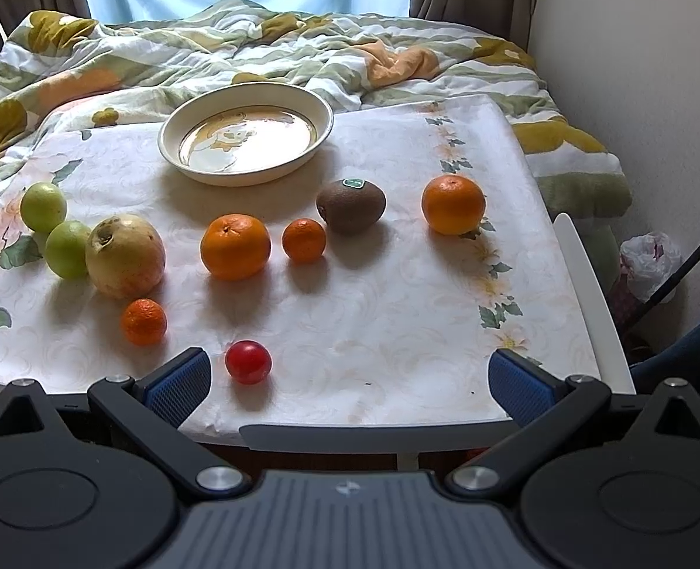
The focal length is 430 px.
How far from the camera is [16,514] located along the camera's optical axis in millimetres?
40

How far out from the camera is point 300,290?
35.1cm

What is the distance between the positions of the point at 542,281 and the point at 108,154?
0.505 meters

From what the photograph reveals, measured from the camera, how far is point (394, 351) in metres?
0.319

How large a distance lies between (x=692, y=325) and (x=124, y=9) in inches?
82.10

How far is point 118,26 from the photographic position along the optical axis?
1.177 metres

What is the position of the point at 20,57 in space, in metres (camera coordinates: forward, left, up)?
(0.864, 0.963, 0.634)

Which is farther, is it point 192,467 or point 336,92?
point 336,92

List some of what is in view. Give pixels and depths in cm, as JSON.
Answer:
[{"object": "wall", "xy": [692, 64], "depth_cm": 55.4}]

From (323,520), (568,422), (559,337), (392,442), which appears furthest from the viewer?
(559,337)

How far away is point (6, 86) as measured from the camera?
0.851 meters

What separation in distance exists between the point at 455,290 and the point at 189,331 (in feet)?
0.708

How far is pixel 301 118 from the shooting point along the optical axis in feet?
1.625

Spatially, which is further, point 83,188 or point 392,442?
point 83,188

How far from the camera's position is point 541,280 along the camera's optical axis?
353 millimetres

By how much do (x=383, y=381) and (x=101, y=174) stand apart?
395mm

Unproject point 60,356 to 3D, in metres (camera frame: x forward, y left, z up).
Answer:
(0.299, 0.237, -0.064)

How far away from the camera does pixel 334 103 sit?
2.605ft
